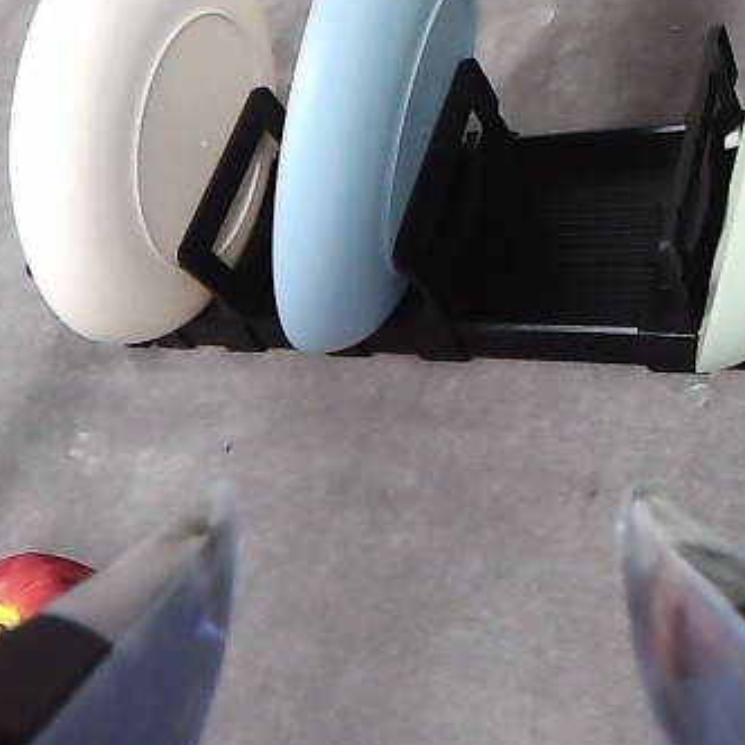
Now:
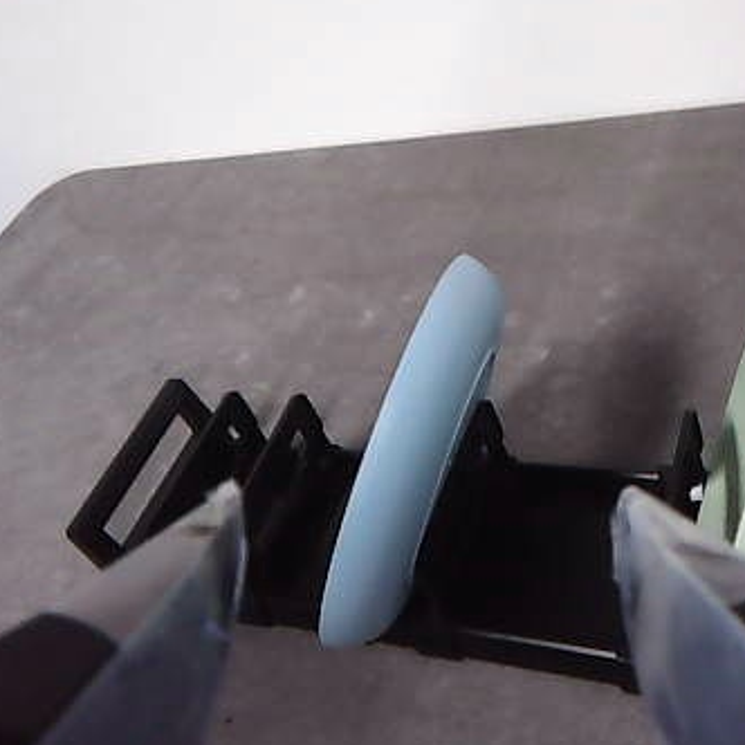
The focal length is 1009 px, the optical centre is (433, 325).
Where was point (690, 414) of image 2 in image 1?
[716, 31]
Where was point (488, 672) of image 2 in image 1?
[498, 368]
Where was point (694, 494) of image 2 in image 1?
[729, 141]
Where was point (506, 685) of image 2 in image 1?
[519, 380]
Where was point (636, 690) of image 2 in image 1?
[665, 366]
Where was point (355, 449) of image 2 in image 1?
hidden
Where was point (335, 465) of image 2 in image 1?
hidden
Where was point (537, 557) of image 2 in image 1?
[548, 240]
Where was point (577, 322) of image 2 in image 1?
out of view
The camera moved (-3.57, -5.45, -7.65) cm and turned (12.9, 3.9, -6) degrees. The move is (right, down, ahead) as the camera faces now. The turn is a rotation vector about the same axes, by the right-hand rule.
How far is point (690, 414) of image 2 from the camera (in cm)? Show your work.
Match in image 1: (716, 31)
Lens distortion: small
Without the rotation = (716, 31) rotated by (-12.9, -3.9, 6) degrees = (651, 294)
Parallax in y = 294 - 414 = -120 px
Pixels from centre = 294 - 325 = -31 px
Depth = (focal length * move down - pixels from centre * move ahead) / parallax = (1009 * (-5.45) - (-31) * (-7.65)) / (-120) = (-5499.05 - 237.15) / (-120) = -5736.2 / (-120) = 47.8 cm
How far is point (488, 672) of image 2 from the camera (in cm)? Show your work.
Match in image 1: (498, 368)
Lens distortion: small
Without the rotation = (498, 368) rotated by (-12.9, -3.9, 6) degrees = (413, 604)
Parallax in x = 413 - 488 = -75 px
Pixels from centre = 413 - 433 = -20 px
Depth = (focal length * move right - pixels from centre * move ahead) / parallax = (1009 * (-3.57) - (-20) * (-7.65)) / (-75) = (-3602.13 - 153) / (-75) = -3755.13 / (-75) = 50.1 cm
